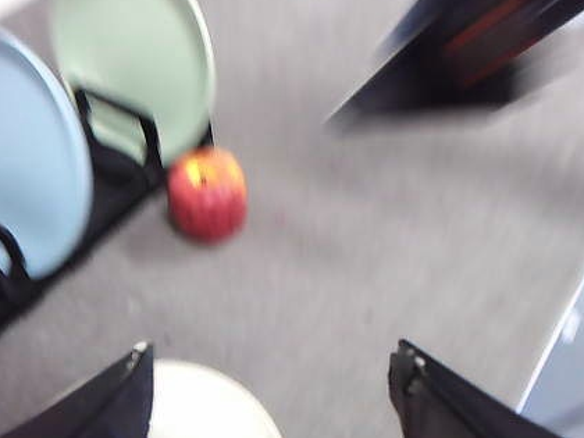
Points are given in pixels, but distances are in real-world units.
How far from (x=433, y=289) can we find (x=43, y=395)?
326 millimetres

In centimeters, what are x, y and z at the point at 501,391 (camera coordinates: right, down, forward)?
(15.7, 13.0, 47.7)

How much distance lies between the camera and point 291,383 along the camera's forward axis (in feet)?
1.583

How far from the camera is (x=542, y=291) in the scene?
1.764 feet

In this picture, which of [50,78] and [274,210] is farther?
[274,210]

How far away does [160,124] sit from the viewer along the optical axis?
0.611 meters

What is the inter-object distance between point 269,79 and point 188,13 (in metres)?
0.201

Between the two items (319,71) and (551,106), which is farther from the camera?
(319,71)

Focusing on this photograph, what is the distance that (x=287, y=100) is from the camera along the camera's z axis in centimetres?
71.9

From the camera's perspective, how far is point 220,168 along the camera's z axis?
55.0cm

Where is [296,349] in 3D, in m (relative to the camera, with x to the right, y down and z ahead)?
(0.004, 0.105, 0.503)

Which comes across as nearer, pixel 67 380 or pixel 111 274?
pixel 67 380

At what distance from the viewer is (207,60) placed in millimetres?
557

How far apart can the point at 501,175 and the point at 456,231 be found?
9.1cm

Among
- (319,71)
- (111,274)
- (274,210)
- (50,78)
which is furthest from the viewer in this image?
(319,71)

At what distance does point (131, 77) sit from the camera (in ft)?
2.018

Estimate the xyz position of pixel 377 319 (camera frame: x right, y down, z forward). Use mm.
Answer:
(71, 83, 522)

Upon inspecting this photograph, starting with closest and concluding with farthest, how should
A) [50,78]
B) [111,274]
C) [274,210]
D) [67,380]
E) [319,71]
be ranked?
[50,78]
[67,380]
[111,274]
[274,210]
[319,71]

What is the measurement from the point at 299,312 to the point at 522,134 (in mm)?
321

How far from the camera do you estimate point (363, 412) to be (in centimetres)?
46.7

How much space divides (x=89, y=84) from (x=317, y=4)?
1.175ft

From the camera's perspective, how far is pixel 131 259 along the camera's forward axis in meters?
0.569

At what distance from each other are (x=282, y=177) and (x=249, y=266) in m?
0.117
